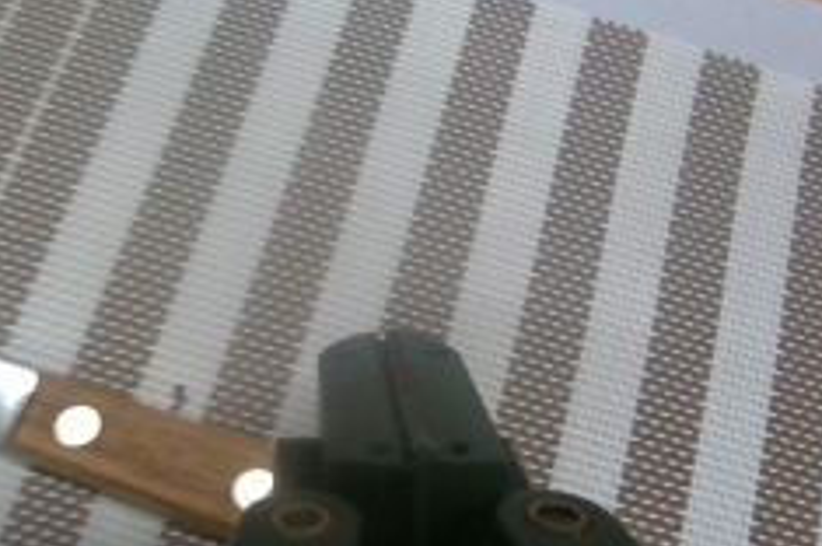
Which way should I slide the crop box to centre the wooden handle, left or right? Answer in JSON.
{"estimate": "left"}
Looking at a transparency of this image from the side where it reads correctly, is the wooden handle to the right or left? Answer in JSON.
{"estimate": "left"}
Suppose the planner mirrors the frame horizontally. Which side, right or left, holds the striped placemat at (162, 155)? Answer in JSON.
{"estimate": "right"}
